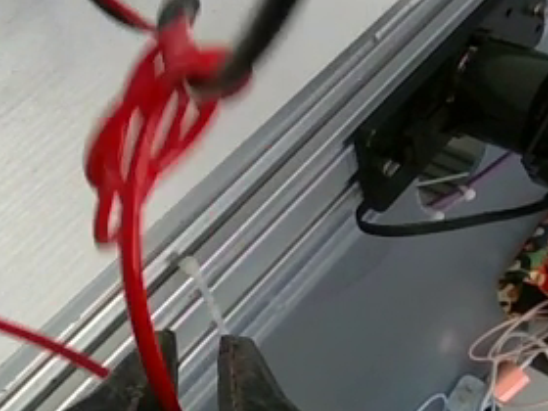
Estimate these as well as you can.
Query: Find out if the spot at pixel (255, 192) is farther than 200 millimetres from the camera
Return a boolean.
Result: True
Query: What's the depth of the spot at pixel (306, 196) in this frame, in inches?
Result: 17.3 inches
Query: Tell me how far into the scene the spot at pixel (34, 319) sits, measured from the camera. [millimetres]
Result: 314 millimetres
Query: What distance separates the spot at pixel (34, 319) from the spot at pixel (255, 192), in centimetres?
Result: 13.6 centimetres
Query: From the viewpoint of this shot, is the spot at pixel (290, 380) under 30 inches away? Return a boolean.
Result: True
